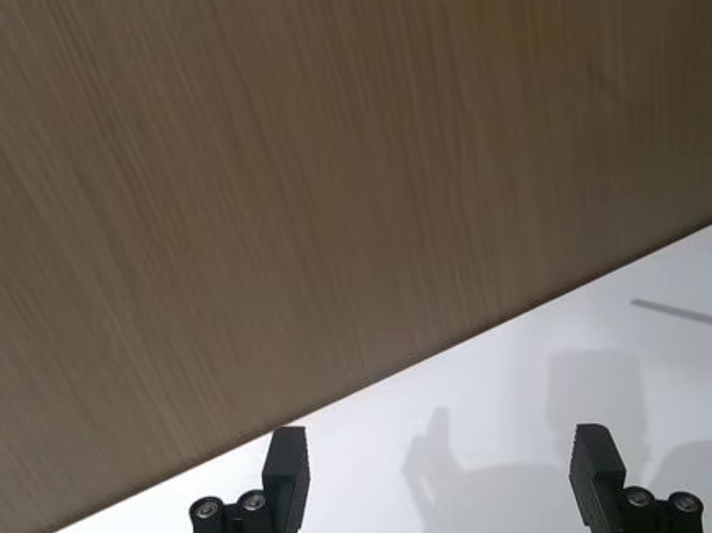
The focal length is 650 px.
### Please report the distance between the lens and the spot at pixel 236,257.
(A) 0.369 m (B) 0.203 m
(A)

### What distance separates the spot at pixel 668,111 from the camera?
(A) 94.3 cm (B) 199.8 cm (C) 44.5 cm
(C)

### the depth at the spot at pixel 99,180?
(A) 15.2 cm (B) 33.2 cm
(B)

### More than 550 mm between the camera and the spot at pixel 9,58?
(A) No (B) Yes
(A)

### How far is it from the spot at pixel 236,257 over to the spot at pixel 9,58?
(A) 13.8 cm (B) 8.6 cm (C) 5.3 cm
(A)

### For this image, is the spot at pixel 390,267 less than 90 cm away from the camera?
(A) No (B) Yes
(B)

